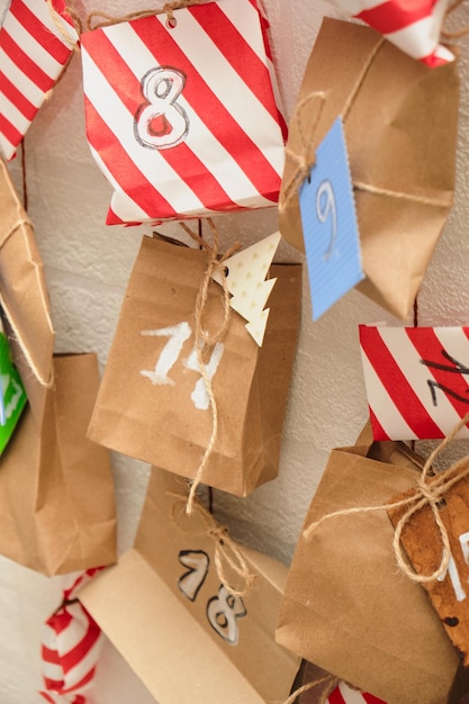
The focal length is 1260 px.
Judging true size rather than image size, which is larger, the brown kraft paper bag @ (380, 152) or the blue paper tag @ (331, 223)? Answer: brown kraft paper bag
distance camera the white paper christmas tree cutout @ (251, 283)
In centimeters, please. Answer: 64.8
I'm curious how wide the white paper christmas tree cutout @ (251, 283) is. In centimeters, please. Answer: 3.1
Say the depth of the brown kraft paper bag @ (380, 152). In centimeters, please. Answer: 54.2
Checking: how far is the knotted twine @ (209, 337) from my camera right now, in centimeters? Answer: 66.1
